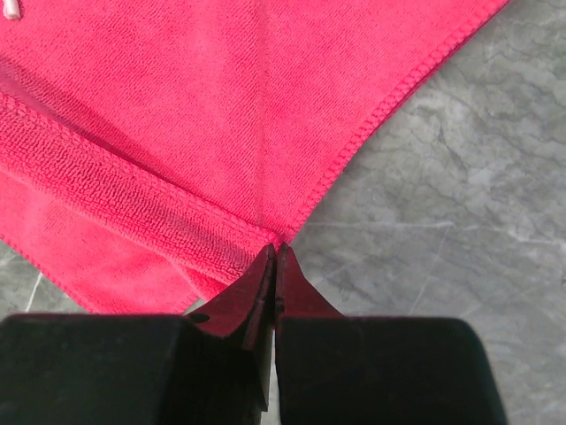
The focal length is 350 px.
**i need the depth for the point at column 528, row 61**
16.9 centimetres.

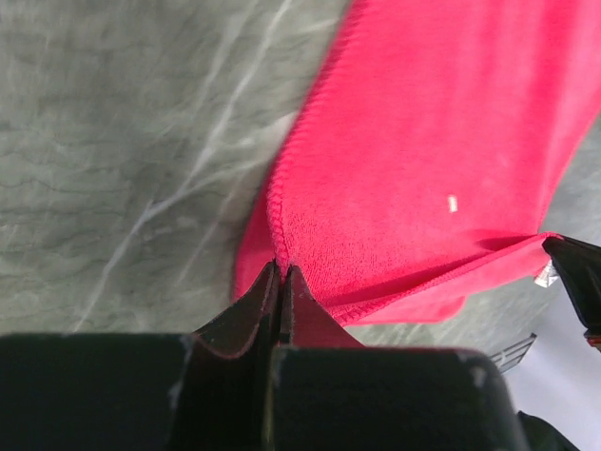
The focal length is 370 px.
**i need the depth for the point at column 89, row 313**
14.4 centimetres.

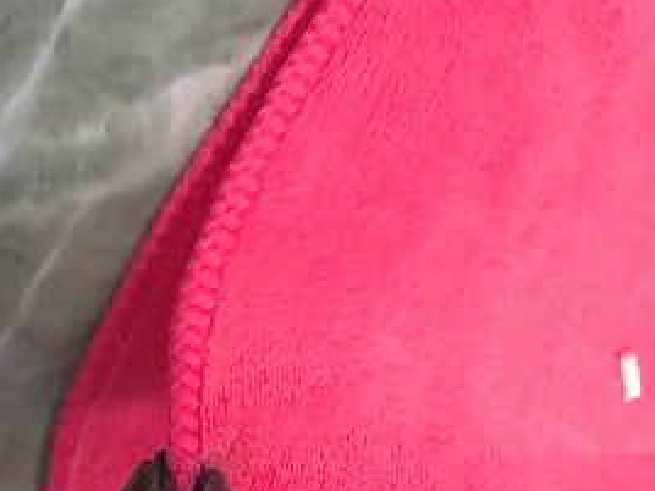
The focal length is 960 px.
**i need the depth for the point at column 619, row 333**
25.3 centimetres.

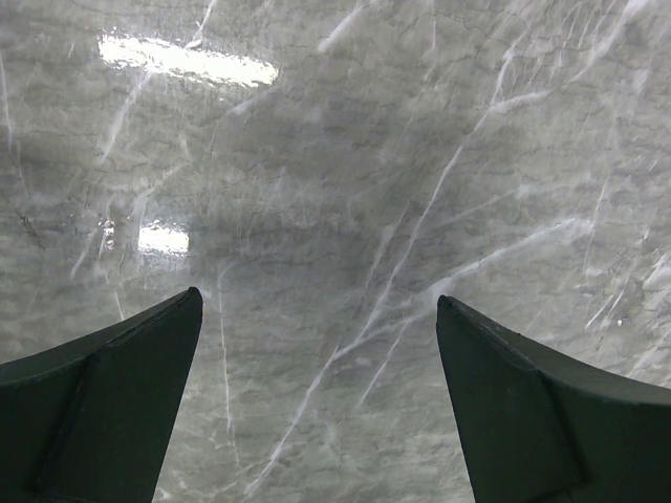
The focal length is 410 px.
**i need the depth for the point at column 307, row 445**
23.9 centimetres.

